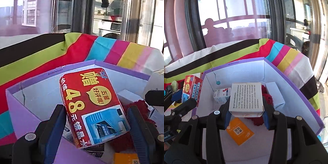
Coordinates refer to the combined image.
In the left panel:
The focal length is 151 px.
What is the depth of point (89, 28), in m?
0.719
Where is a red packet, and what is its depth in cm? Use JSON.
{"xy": [95, 108], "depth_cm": 10.7}
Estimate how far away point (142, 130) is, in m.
0.082
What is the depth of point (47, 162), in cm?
6.5
